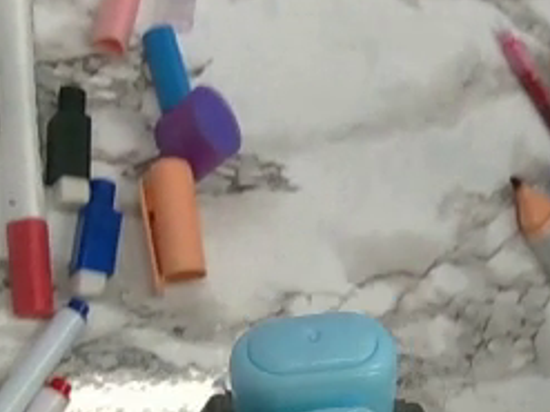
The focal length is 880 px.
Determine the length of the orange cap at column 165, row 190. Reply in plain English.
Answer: Roughly 4.2 centimeters.
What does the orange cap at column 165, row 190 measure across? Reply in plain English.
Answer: I'd say 1.8 centimeters.
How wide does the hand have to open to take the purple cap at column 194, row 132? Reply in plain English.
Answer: The purple cap at column 194, row 132: about 2.7 centimeters.
